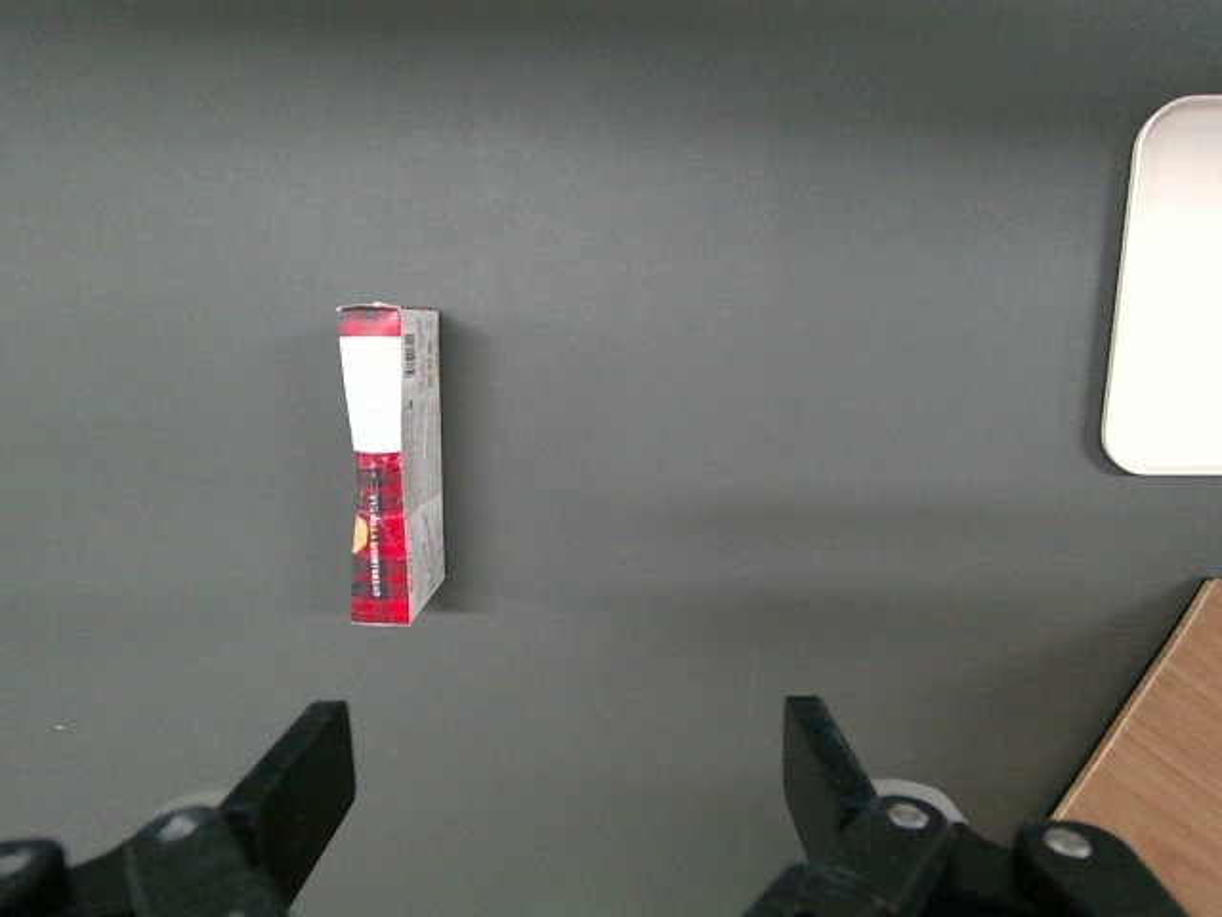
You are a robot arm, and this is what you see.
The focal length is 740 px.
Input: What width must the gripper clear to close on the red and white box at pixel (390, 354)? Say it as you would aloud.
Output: Six centimetres
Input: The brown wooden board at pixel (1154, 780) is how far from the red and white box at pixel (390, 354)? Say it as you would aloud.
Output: Sixty-one centimetres
